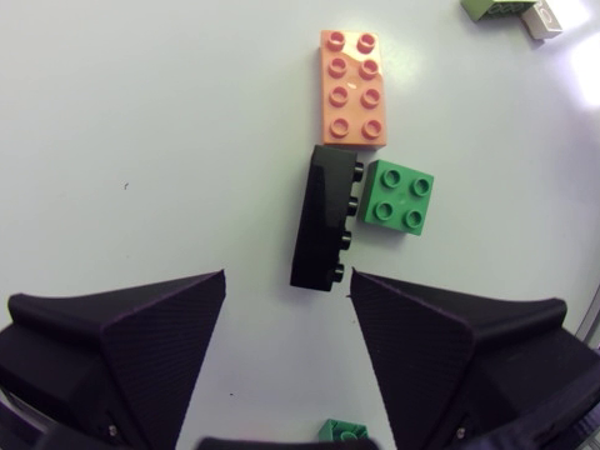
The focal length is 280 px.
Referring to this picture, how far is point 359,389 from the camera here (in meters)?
0.167

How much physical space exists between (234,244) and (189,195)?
1.49 inches

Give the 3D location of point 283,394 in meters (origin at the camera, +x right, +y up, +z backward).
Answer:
(-0.010, -0.115, -0.168)

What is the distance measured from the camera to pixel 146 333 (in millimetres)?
62

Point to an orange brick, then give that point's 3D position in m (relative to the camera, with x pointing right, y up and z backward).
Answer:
(353,85), at (0.027, 0.068, -0.126)

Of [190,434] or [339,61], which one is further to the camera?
[190,434]

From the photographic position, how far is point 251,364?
0.165 metres

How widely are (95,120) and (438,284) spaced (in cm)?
24.7

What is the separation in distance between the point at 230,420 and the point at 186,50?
258 mm

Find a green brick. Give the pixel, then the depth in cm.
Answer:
(399, 199), 13.2 cm

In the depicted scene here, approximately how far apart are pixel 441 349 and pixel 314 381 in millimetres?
129

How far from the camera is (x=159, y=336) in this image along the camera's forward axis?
6.8 centimetres

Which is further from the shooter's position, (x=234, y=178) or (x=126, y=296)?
(x=234, y=178)

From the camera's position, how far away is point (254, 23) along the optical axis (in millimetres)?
138

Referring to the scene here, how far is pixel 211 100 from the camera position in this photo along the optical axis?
0.145m

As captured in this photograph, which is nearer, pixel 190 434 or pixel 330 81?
pixel 330 81

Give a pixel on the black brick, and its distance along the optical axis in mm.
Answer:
[324,219], 123 mm

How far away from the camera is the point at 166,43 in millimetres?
140

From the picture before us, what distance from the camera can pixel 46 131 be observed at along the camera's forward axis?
0.483 ft

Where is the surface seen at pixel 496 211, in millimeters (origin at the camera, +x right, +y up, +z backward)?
(127, 6, -151)
